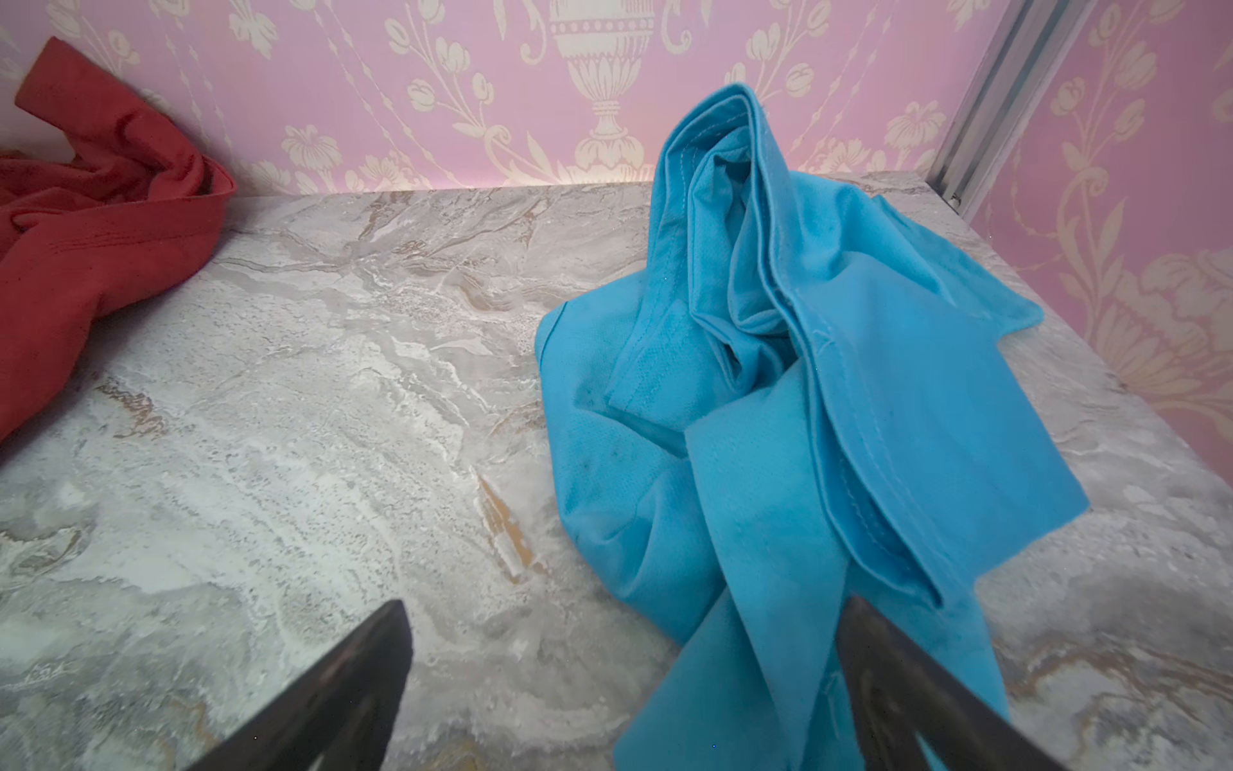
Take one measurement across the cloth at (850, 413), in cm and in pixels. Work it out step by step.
True size: about 18.7 cm
Opposite edges: (555, 480), (1013, 377)
Apparent size = sqrt((1013 - 555)^2 + (480 - 377)^2) = 469 px
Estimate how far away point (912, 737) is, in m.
0.074
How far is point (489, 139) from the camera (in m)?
0.395
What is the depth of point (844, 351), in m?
0.133
